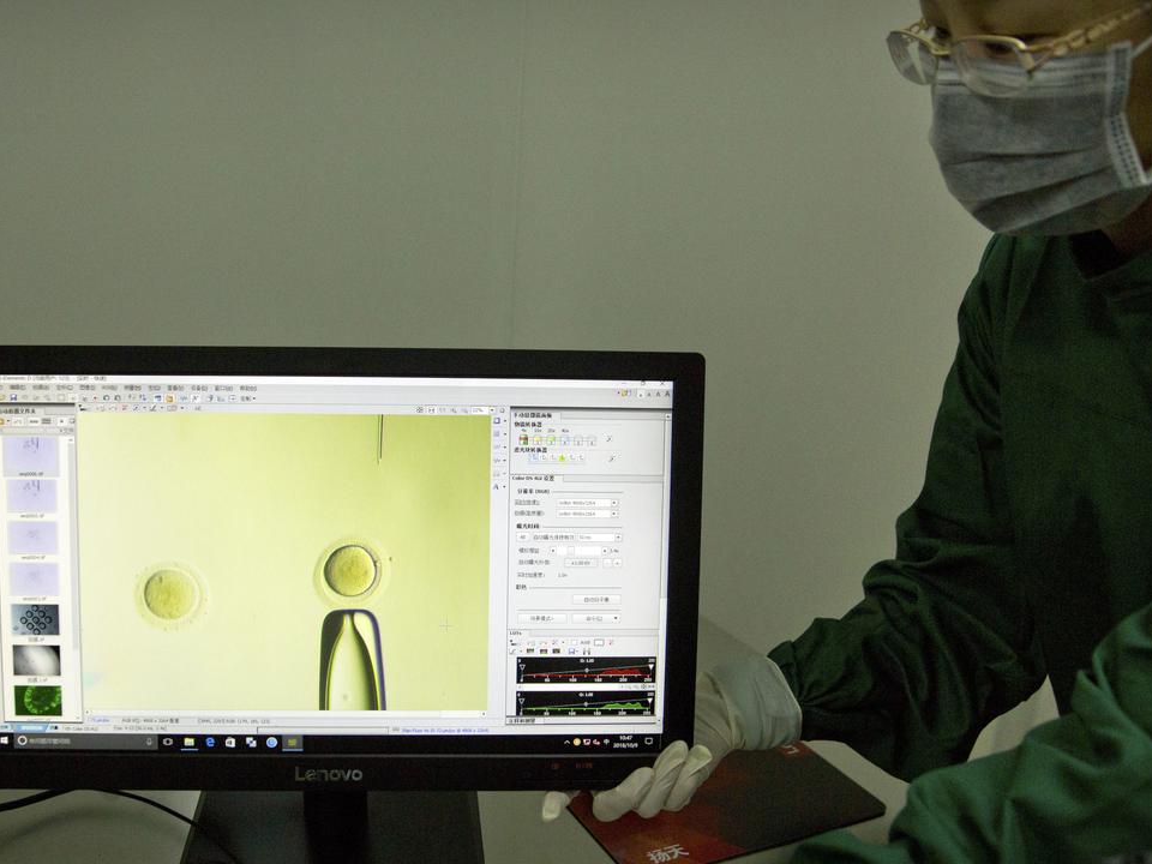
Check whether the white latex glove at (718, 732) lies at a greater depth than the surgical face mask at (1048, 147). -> yes
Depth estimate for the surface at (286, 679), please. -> 31.4 in
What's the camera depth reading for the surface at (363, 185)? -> 45.8 in
